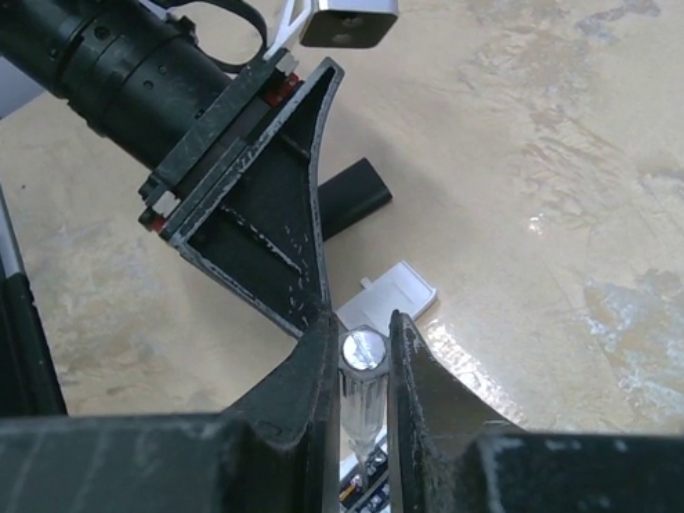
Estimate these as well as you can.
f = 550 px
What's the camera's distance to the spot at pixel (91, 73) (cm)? Somewhere near 22.3 centimeters.
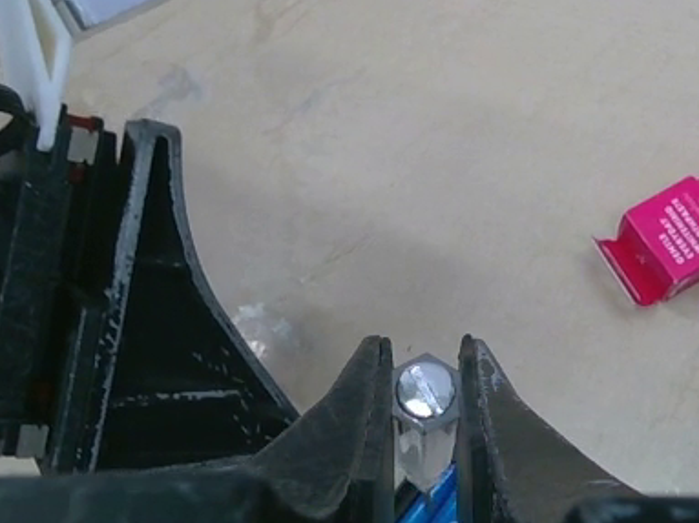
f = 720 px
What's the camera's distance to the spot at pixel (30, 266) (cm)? Somewhere near 19.5 centimeters.
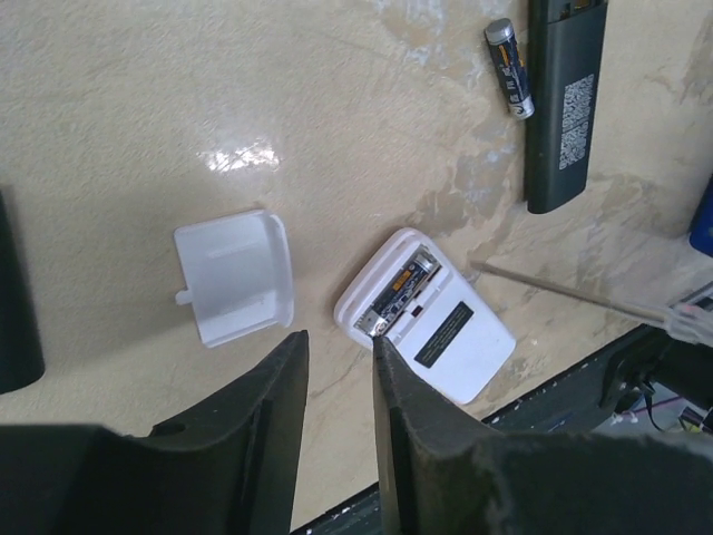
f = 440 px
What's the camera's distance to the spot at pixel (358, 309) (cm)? Somewhere near 18.6 centimeters.
